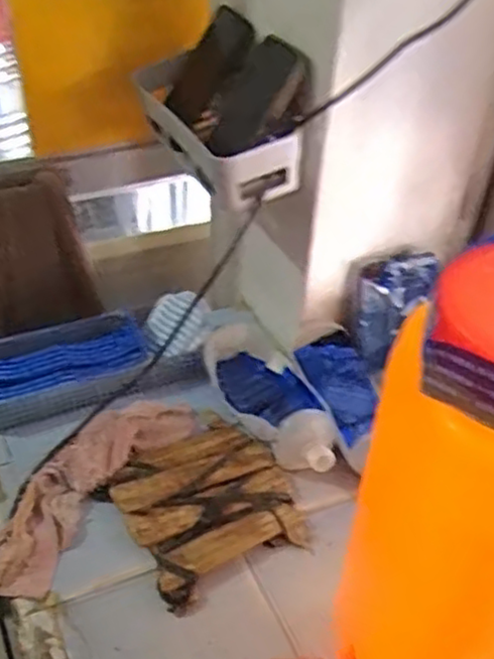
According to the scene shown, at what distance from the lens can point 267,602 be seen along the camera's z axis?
0.702 metres

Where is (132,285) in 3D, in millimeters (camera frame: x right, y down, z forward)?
(-199, -76, 1237)

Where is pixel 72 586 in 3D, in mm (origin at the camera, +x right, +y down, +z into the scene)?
(-178, 262, 702)

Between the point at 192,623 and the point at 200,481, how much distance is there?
16.0 cm

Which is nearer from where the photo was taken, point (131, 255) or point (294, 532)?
point (294, 532)

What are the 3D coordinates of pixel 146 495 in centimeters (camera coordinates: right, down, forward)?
(-11.0, 18.1, 76.6)

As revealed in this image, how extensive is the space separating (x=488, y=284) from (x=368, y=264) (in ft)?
1.697

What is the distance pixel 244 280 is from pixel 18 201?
0.333m

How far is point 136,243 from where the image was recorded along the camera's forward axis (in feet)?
3.779

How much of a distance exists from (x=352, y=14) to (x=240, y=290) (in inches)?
17.64

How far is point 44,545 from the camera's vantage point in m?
0.724

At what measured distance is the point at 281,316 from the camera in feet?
3.589

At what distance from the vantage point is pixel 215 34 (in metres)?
0.881

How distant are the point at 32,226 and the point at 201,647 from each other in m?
0.613

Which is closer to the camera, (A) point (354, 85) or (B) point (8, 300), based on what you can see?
(A) point (354, 85)

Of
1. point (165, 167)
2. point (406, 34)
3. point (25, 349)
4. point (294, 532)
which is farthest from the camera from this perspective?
point (165, 167)

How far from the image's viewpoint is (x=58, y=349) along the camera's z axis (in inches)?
36.79

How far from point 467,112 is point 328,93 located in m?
0.186

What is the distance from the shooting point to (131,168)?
105.4 centimetres

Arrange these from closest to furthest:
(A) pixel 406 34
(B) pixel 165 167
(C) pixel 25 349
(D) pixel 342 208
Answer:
(A) pixel 406 34 < (D) pixel 342 208 < (C) pixel 25 349 < (B) pixel 165 167

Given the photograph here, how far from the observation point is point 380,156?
805mm

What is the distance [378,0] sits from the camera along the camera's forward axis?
67.4 centimetres

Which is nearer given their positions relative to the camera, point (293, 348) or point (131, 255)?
point (293, 348)
